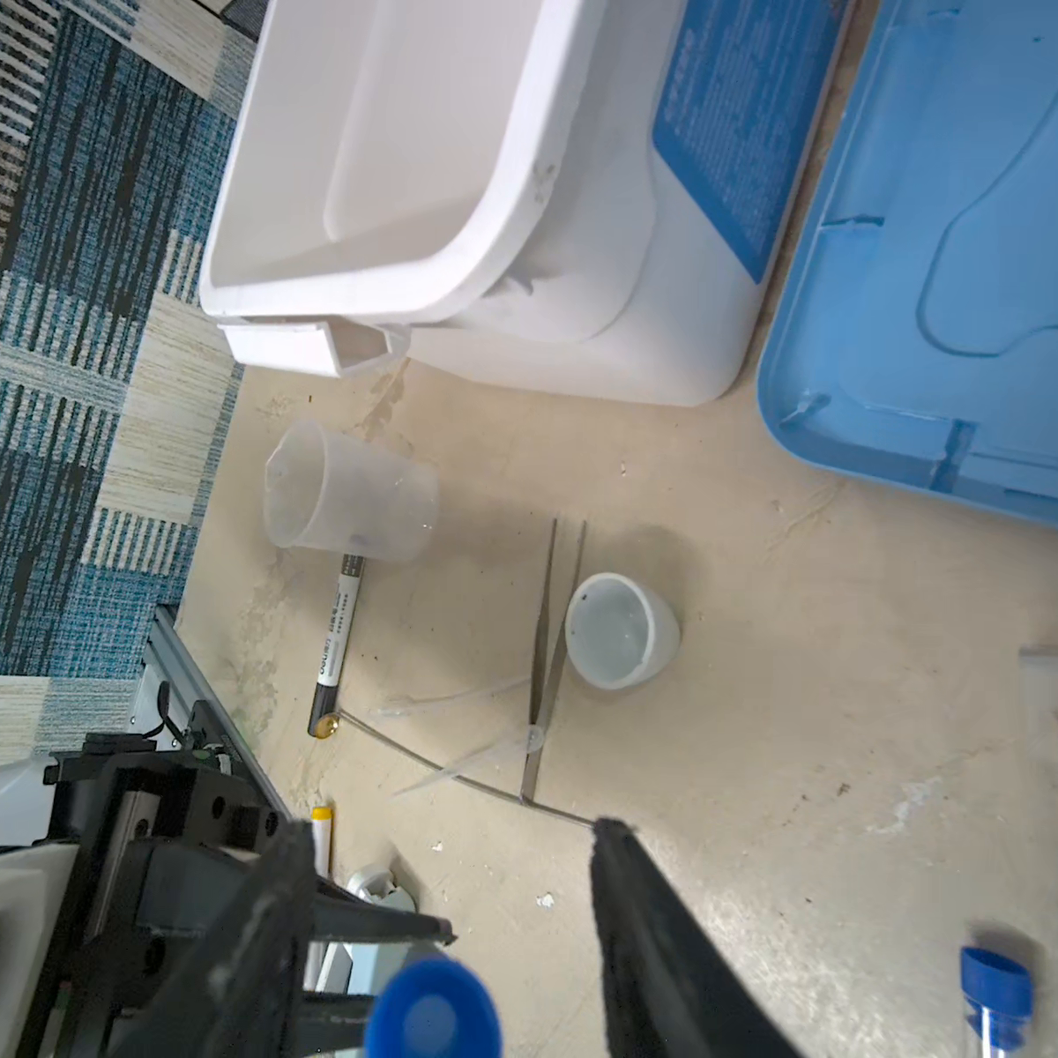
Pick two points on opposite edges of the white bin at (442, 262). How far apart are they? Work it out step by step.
Physical size ≈ 25.9 cm
Opposite edges: (229, 158), (783, 205)
Size in the image = √((783 − 229)² + (205 − 158)²) = 556 px
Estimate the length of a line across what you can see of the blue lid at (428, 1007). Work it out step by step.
Physical size ≈ 1.5 cm
Opposite edges: (373, 1007), (493, 1007)
Size in the image = 493 − 373 = 120 px
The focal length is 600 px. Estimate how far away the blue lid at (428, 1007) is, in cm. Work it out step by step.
Depth = focal length × physical size ÷ size in the image = 600 × 1.5 ÷ 120 = 7.5 cm
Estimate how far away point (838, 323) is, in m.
0.238
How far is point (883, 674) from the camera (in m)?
0.211
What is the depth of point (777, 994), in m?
0.218
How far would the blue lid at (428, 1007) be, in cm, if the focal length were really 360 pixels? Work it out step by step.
Depth = focal length × physical size ÷ size in the image = 360 × 1.5 ÷ 120 = 4.5 cm
